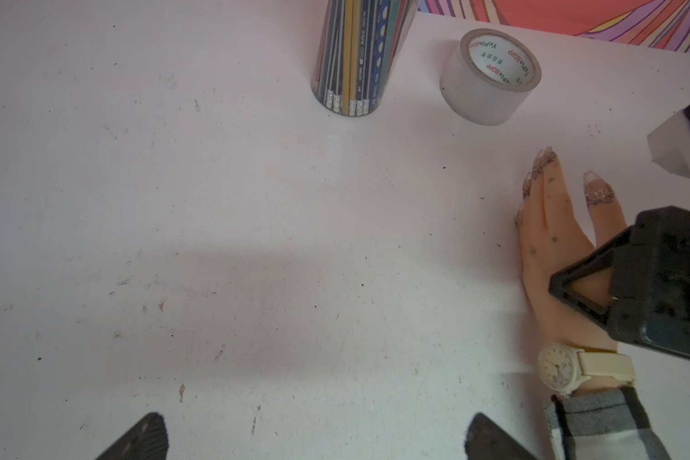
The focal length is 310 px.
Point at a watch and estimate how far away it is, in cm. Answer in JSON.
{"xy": [570, 365], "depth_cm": 21.3}
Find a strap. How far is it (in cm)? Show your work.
Position in the image: (600, 363)
Endpoints: (579, 360), (633, 370)
Size in the image = √((633 − 579)² + (370 − 360)²) = 55 px
Real size ≈ 3.5 cm
Distance = focal length × real size / size in the image = 310 × 3.5 / 55 = 19.7 cm
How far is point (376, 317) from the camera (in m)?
0.259
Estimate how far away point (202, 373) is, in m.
0.224
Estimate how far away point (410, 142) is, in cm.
33.9
